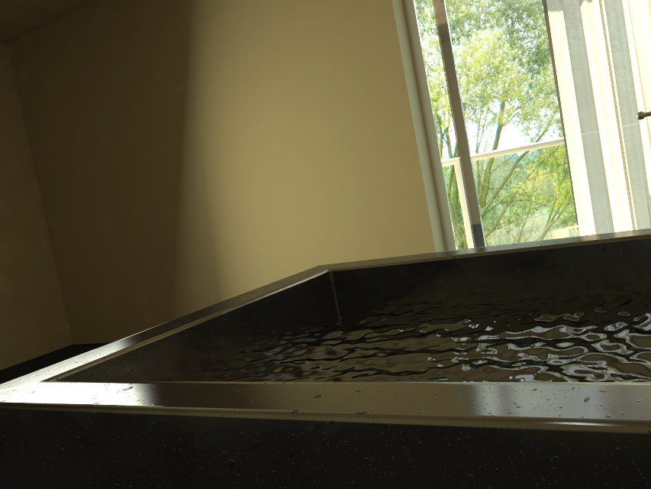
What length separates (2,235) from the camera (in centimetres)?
555

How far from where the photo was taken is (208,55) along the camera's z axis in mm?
4668

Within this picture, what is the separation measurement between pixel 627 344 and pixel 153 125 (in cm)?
447

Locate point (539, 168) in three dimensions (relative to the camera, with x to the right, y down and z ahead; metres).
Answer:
(1.20, -0.43, 3.81)

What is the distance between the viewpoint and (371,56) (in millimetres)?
4037

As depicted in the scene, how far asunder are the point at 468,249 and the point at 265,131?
3.06 meters

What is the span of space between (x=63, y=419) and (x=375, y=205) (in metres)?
3.40

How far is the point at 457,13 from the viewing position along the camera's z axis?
3.90 m

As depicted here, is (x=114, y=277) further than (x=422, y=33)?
Yes

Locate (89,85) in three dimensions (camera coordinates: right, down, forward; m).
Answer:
(-1.87, -1.25, 5.33)

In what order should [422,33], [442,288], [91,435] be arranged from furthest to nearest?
[422,33] → [442,288] → [91,435]

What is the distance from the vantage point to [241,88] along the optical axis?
4572 mm

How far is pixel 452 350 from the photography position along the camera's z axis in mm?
1219

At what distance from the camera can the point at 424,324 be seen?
57.3 inches

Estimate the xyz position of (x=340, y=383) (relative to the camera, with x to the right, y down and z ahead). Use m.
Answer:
(0.02, 0.16, 0.75)

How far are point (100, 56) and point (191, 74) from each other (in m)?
0.94

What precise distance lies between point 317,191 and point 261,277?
31.1 inches

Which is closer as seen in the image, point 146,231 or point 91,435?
point 91,435

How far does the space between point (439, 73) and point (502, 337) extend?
3020mm

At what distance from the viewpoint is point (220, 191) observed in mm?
4822

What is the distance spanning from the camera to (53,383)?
103 cm

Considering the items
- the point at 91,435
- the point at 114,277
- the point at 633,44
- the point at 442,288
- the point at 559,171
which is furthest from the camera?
the point at 114,277

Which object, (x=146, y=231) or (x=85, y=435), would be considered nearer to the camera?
(x=85, y=435)
